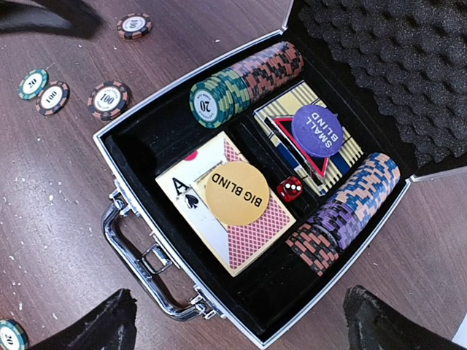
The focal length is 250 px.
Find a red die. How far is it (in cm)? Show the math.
Position in the image: (289, 189)
Opposite edges: (284, 180), (296, 197)
Span in the image = sqrt((296 - 284)**2 + (197 - 180)**2) = 21 px
Real span ~ 1.7 cm
Distance = focal length * real span / span in the image = 250 * 1.7 / 21 = 20.2 cm
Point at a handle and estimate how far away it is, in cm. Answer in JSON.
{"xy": [135, 260], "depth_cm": 17.4}
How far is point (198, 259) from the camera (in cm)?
15.2
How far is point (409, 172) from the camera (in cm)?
19.9
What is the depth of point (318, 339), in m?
0.19
